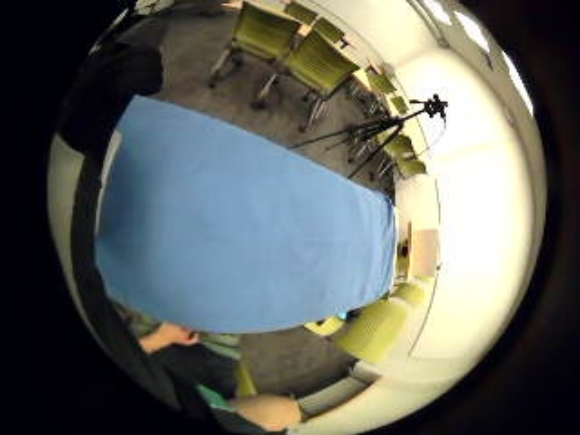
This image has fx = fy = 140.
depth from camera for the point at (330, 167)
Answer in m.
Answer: 1.569 m.
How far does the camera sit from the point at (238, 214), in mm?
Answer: 263 mm, roughly.
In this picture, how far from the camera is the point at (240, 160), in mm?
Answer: 275 mm, roughly.
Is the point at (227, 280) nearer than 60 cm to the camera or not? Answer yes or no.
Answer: yes
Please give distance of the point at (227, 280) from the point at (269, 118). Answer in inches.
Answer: About 56.3 in, straight-line.
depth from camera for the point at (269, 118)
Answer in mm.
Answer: About 1199 mm.
